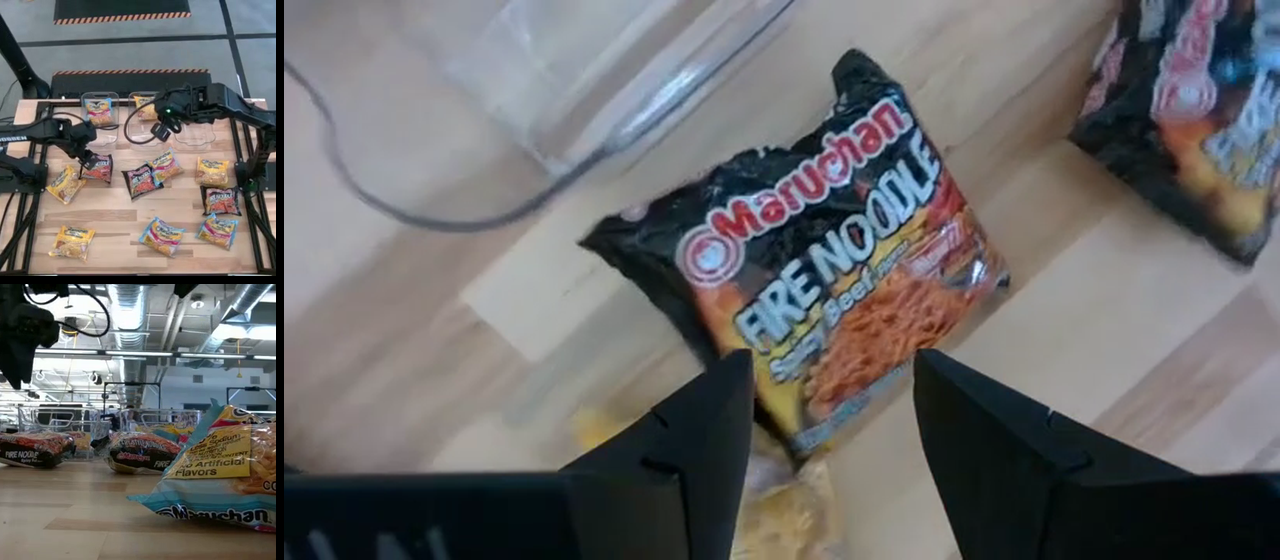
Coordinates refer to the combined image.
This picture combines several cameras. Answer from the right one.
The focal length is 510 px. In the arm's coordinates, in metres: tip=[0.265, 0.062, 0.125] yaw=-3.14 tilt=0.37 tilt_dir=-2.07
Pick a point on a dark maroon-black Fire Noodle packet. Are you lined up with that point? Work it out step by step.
Dark maroon-black Fire Noodle packet: at (829, 288)
Going straight down, the gripper lands at: (775, 331)
Error right in the image ≈ 0.019 m
Error up in the image ≈ 0.016 m
Image right, in the arm's axes = (cos(yaw), sin(yaw)) = (cos(-3.14), sin(-3.14)) = (-1.000, -0.002)
Image up, in the arm's axes = (-sin(yaw), cos(yaw)) = (0.002, -1.000)
Move = error right * image right + error up * image up = 0.019 * (-1.000, -0.002) + 0.016 * (0.002, -1.000) = (-0.019, -0.016) m
Target = tip + move = (0.265, 0.062) + (-0.019, -0.016) = (0.246, 0.046) m
Length of the move = sqrt((-0.019)^2 + (-0.016)^2) = 0.025 m
Lined up (within 0.02 m)? 0.025 >= 0.02, so no
